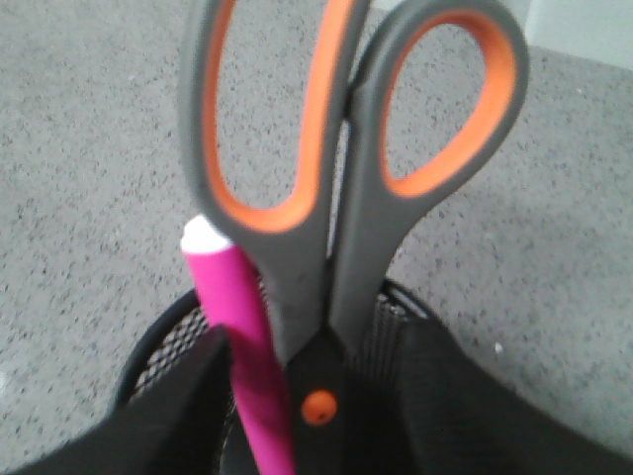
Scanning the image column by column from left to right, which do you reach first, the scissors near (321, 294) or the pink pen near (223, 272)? the pink pen
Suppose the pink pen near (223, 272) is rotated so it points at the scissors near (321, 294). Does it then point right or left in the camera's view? right
